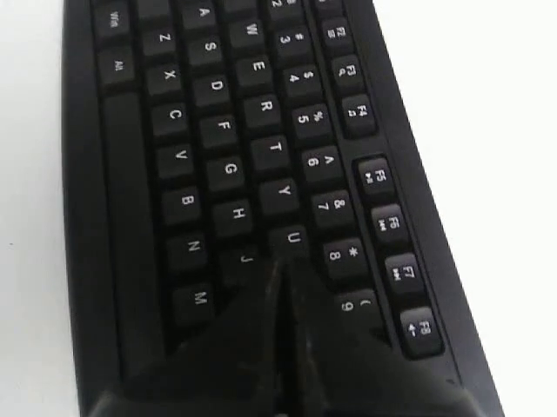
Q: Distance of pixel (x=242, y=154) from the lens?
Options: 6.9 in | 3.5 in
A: 6.9 in
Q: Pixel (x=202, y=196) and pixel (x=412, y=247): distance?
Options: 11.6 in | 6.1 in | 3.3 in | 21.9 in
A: 3.3 in
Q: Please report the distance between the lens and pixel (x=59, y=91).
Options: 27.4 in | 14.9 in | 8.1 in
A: 8.1 in
